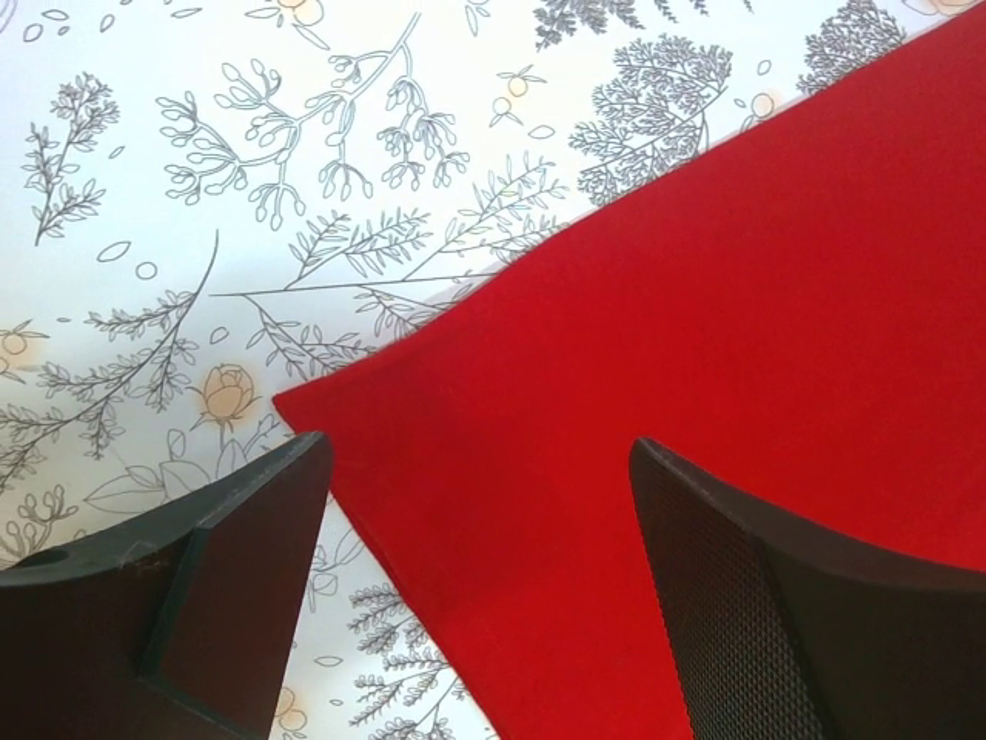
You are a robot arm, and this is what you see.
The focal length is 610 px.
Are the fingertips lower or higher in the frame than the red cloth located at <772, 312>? Lower.
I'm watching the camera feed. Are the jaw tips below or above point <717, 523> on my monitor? Above.
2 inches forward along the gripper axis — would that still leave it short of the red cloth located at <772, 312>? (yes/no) Yes.
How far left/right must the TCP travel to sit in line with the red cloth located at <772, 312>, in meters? Right 0.116 meters.
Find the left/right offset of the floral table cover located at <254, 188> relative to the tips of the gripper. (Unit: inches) Left 2.9 inches.
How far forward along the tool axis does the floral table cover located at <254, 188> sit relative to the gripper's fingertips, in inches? 3.7 inches.
